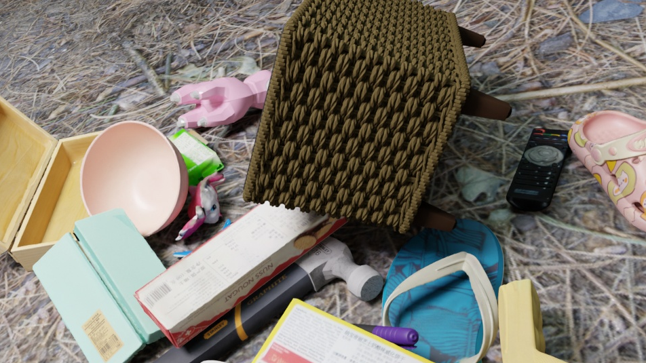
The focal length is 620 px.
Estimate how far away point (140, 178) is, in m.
0.787
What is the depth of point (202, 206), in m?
0.791
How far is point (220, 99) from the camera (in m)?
0.918
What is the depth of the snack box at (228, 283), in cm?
68.6
